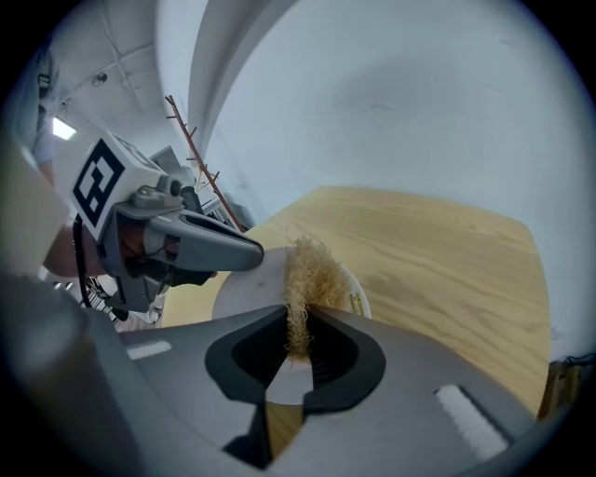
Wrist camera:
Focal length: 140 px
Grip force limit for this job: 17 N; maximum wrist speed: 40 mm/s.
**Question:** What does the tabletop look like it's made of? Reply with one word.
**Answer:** Wood

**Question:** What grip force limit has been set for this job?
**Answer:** 17 N

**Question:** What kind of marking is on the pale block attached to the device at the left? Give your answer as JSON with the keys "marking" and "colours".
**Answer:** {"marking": "square fiducial-style tag", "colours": ["black", "white"]}

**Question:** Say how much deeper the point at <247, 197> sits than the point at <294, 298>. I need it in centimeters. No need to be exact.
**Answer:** 111 centimeters

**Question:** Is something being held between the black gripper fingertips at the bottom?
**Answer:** Yes, a tan, bristly object is held between them.

